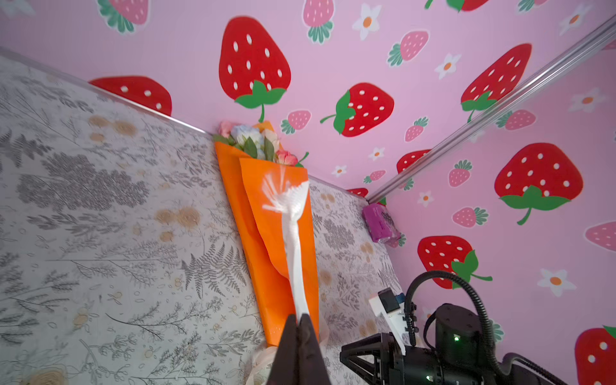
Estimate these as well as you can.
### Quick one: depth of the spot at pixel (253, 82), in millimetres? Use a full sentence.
The depth of the spot at pixel (253, 82) is 526 mm.

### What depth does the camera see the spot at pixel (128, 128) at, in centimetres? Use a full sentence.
The camera sees the spot at pixel (128, 128) at a depth of 45.2 cm.

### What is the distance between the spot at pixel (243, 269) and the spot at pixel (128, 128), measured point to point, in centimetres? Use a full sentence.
The distance from the spot at pixel (243, 269) to the spot at pixel (128, 128) is 36.8 cm.

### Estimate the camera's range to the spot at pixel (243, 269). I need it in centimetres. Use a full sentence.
The spot at pixel (243, 269) has a depth from the camera of 44.8 cm.

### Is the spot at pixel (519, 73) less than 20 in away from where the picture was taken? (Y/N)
N.

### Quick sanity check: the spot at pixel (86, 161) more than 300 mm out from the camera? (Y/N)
Y.

